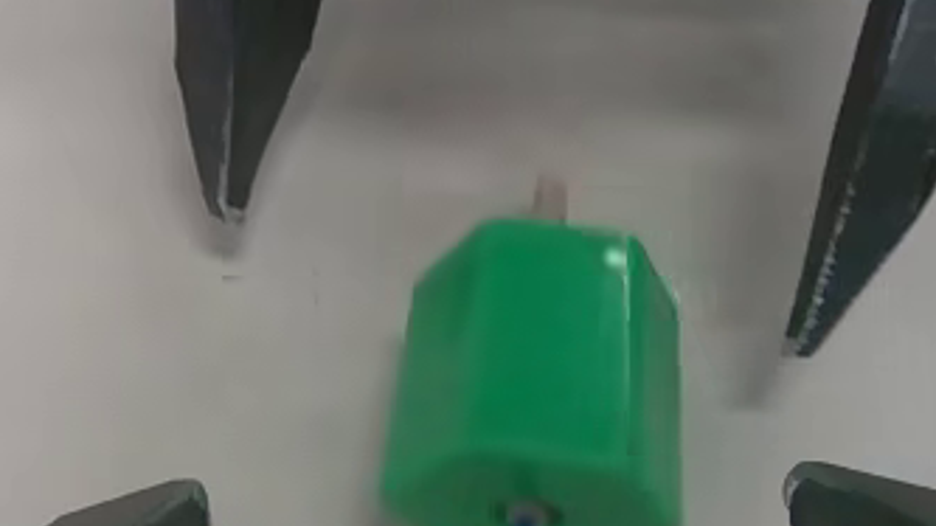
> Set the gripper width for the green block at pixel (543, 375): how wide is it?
31 millimeters
